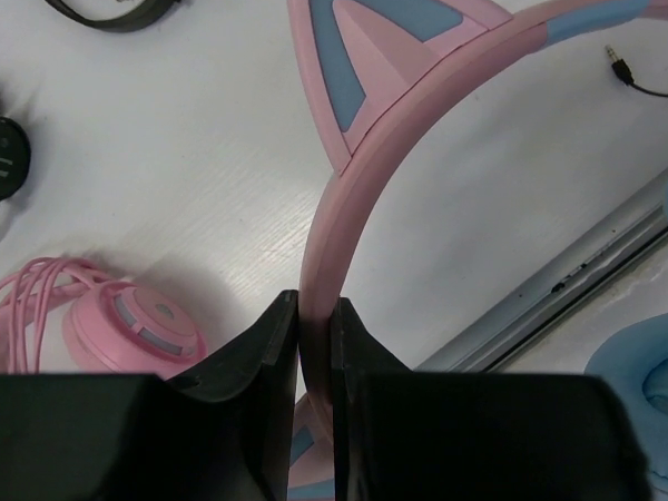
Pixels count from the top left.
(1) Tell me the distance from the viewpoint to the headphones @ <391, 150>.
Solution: Its depth is about 0.110 m.
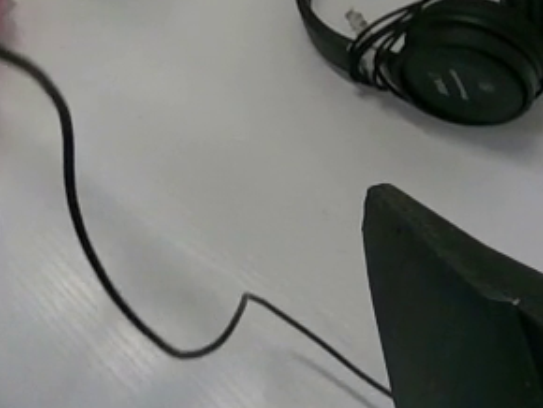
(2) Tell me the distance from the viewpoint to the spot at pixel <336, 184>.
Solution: Its depth is about 0.379 m.
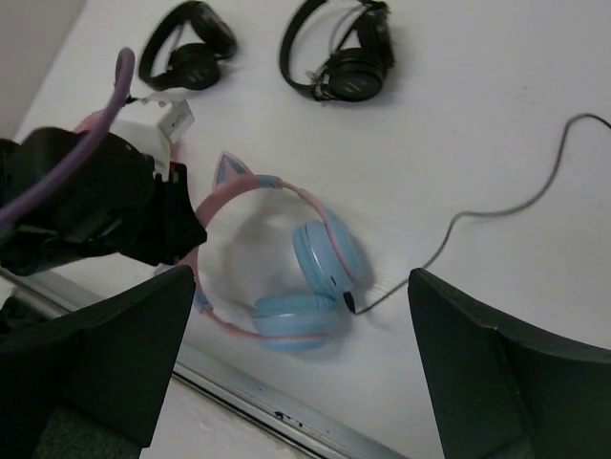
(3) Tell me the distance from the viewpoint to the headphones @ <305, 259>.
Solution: Its depth is about 0.368 m.
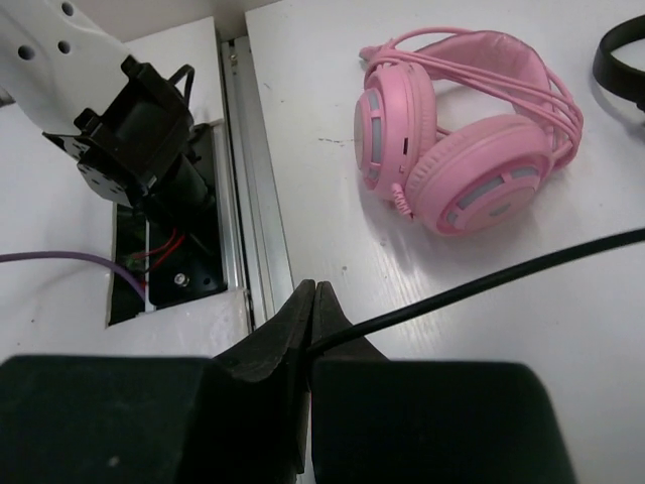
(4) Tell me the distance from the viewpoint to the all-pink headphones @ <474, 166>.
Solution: Its depth is about 0.246 m.
